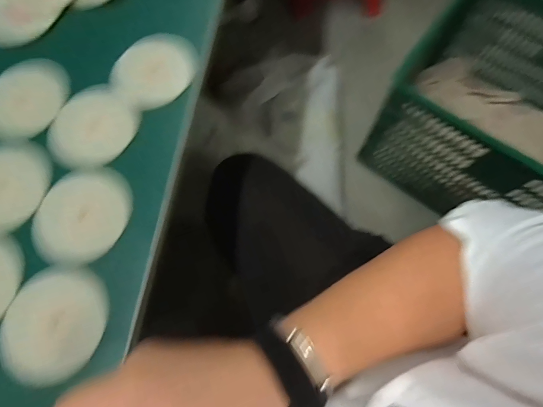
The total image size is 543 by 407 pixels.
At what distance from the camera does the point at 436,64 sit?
1.053m

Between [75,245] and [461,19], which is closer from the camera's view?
[75,245]

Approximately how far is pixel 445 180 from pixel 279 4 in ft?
3.125

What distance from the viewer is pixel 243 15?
4.246ft

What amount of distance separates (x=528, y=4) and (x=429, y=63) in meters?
0.265

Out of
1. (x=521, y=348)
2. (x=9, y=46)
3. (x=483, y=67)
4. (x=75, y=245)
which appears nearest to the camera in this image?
(x=521, y=348)

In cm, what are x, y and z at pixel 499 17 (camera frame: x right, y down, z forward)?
(63.0, -51.2, 89.4)

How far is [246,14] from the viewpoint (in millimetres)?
1293

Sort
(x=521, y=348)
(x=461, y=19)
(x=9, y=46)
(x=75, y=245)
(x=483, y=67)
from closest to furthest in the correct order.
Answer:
(x=521, y=348)
(x=75, y=245)
(x=9, y=46)
(x=461, y=19)
(x=483, y=67)

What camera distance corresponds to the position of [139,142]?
34.5cm

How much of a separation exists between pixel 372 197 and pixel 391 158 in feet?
0.455

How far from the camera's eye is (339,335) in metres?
0.218

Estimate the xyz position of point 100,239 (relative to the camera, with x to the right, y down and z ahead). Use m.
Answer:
(-0.166, 0.035, 0.315)

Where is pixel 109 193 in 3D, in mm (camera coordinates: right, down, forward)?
(-162, -10, 324)

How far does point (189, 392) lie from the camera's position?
7.10 inches

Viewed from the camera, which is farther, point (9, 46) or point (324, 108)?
point (324, 108)

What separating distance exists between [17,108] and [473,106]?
120.2 centimetres

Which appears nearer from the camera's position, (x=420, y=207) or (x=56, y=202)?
(x=56, y=202)

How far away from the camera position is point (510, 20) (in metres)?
0.885

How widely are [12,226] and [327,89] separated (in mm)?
900

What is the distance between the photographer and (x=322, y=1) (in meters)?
1.306

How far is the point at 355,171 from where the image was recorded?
3.447 ft

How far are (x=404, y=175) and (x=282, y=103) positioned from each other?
1.487 ft
